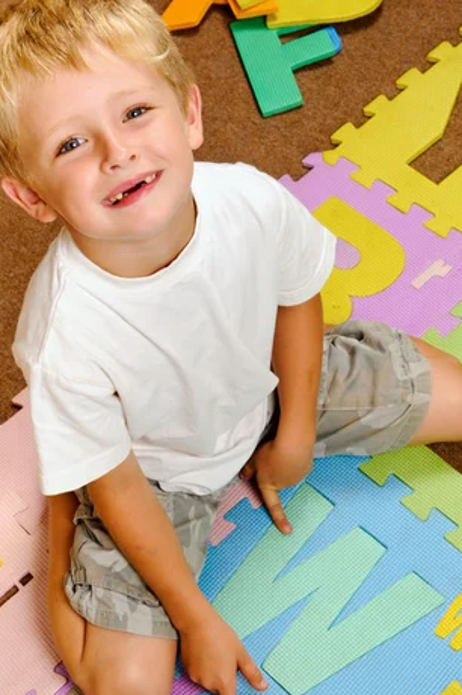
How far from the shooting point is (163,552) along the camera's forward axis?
0.99 meters

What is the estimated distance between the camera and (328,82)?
5.09 feet

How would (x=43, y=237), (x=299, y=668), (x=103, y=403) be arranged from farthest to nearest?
(x=43, y=237), (x=299, y=668), (x=103, y=403)

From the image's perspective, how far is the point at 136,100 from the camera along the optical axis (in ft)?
2.64

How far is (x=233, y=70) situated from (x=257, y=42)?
0.06m

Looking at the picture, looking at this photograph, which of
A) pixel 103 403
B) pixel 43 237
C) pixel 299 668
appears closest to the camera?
pixel 103 403

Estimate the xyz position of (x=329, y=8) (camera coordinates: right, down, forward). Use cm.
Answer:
(15, -52, 158)

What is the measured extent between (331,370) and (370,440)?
0.09 metres

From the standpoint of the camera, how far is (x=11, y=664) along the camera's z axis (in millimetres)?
1099

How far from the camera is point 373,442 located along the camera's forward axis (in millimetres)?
1173

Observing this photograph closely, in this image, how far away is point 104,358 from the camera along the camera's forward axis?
0.88 meters

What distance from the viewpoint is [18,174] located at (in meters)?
0.84

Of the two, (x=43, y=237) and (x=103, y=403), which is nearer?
(x=103, y=403)

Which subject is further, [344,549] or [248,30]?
[248,30]

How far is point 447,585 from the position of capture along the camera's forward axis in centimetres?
112

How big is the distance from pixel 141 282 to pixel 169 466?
0.80ft

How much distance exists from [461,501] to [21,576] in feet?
1.69

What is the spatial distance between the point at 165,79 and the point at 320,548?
57 centimetres

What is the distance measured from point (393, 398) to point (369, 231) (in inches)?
12.3

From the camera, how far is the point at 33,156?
81cm

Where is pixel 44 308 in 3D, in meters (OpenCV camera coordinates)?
(-0.16, -0.03, 0.87)

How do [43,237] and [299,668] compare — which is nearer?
[299,668]

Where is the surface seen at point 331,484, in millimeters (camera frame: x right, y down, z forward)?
(119, 162, 1193)
